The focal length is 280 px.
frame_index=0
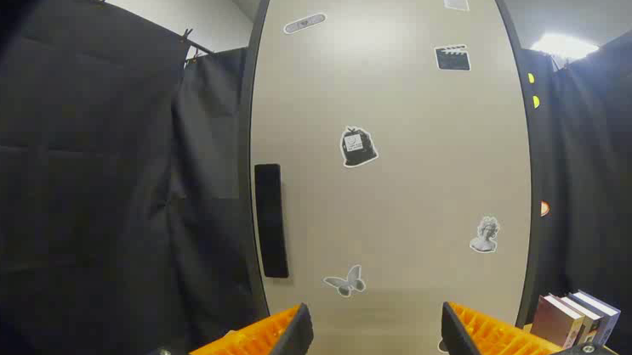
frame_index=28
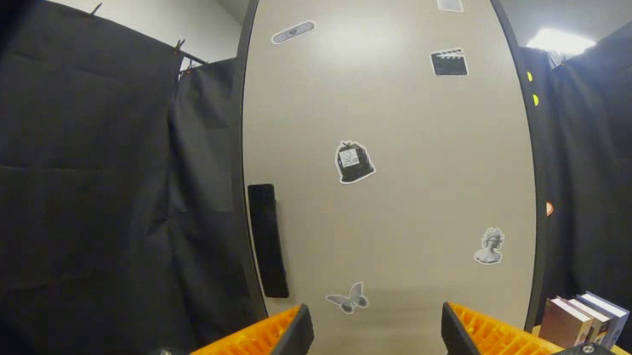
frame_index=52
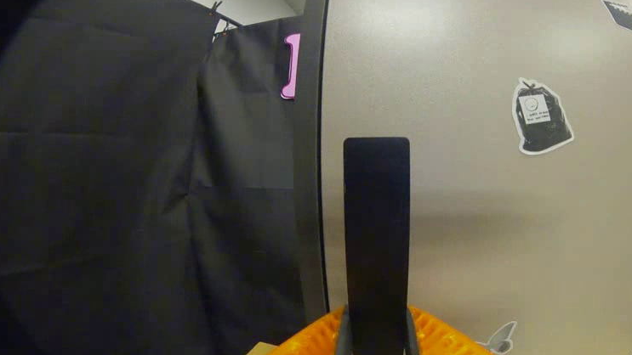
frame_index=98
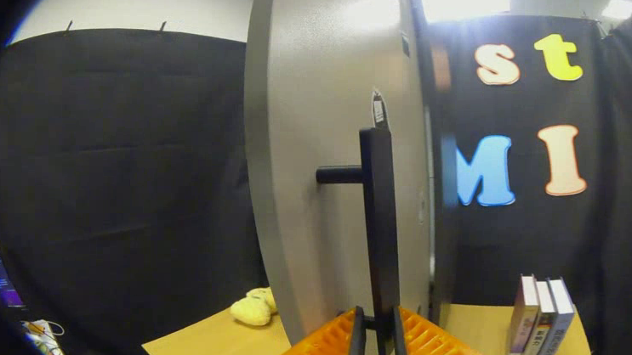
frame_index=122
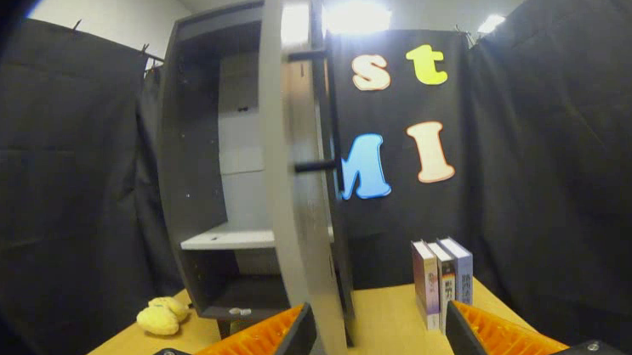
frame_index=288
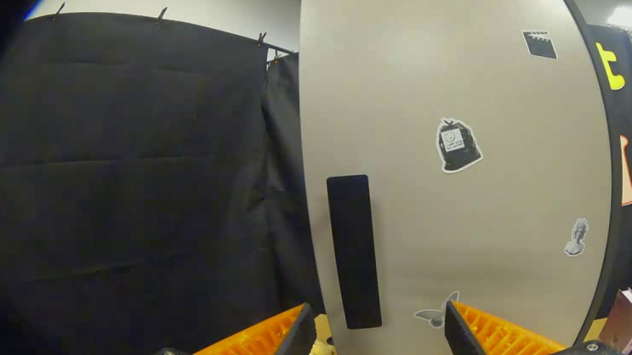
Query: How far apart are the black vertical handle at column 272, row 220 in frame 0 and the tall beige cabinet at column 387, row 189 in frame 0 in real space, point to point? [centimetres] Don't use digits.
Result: Thirteen centimetres.
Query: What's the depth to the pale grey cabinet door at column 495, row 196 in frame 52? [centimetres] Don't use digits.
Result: Thirteen centimetres.
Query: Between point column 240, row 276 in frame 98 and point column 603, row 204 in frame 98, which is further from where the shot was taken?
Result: Point column 240, row 276 in frame 98.
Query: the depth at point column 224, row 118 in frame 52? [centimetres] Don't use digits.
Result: Ninety-two centimetres.
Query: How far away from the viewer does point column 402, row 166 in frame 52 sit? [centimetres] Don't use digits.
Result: Eleven centimetres.
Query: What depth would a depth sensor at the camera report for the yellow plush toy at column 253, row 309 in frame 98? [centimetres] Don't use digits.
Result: Seventy-three centimetres.
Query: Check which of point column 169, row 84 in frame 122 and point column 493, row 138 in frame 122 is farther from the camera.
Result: Point column 493, row 138 in frame 122.
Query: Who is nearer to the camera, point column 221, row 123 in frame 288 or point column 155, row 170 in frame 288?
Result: Point column 155, row 170 in frame 288.
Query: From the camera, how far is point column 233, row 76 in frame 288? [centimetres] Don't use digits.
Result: One hundred six centimetres.
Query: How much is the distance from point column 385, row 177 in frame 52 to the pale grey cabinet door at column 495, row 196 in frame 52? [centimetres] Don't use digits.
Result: Eight centimetres.
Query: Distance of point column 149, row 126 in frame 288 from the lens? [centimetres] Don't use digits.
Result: Seventy-nine centimetres.
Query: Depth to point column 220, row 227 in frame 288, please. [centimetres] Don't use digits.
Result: Ninety-six centimetres.
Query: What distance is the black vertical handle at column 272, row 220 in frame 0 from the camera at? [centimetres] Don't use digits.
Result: Thirty-one centimetres.
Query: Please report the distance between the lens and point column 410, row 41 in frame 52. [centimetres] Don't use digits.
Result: Fifteen centimetres.
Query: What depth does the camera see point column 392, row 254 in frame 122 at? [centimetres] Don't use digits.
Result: One hundred three centimetres.
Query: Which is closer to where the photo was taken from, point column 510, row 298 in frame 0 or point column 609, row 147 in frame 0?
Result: Point column 510, row 298 in frame 0.
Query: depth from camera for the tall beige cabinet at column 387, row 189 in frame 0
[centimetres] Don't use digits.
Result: Twenty-nine centimetres.
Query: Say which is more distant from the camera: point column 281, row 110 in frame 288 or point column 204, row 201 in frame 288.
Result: Point column 281, row 110 in frame 288.
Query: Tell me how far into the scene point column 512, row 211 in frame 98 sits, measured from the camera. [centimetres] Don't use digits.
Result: Seventy-eight centimetres.
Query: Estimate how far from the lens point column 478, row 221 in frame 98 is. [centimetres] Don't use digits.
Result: Eighty-five centimetres.
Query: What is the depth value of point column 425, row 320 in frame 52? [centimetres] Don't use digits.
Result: Eleven centimetres.
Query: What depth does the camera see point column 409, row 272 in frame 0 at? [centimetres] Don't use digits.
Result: Twenty-nine centimetres.
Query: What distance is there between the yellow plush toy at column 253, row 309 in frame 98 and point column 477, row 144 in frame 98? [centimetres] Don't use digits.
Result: Ninety-eight centimetres.
